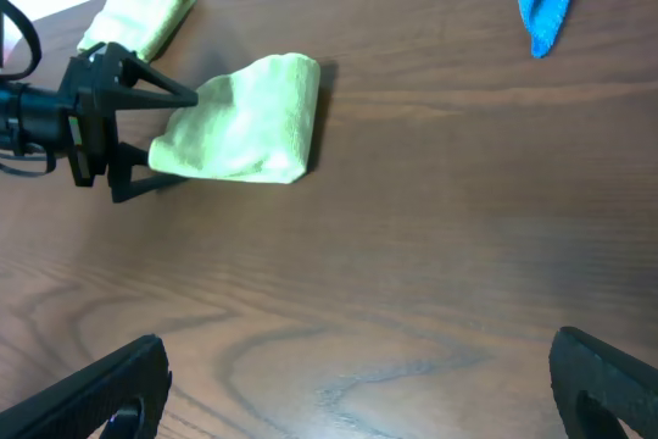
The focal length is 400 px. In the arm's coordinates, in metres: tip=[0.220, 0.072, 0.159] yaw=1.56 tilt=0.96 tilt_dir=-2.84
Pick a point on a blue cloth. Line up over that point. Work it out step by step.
Blue cloth: at (541, 23)
Going straight down, the gripper lands at: (464, 394)
Gap right in the image ≈ 0.090 m
Gap up in the image ≈ 0.254 m
Image right, in the arm's axes = (cos(yaw), sin(yaw)) = (cos(1.56), sin(1.56)) = (0.011, 1.000)
Image up, in the arm's axes = (-sin(yaw), cos(yaw)) = (-1.000, 0.011)
Move = gap right × image right + gap up × image up = 0.090 × (0.011, 1.000) + 0.254 × (-1.000, 0.011) = (-0.253, 0.093) m
New position = tip + move = (0.220, 0.072) + (-0.253, 0.093) = (-0.033, 0.165) m
Length of the move = √((-0.253)² + 0.093²) = 0.270 m
Lined up already (within 0.02 m)? 0.270 ≥ 0.02, so no
